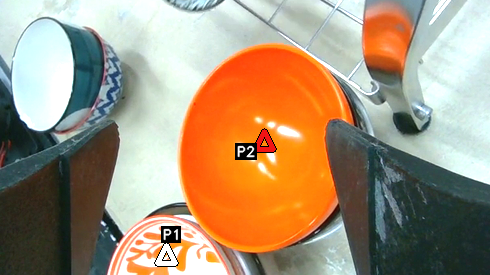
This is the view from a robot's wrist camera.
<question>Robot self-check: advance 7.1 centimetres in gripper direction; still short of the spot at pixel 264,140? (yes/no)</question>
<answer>No.</answer>
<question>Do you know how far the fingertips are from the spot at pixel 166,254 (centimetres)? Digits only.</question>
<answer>16.6</answer>
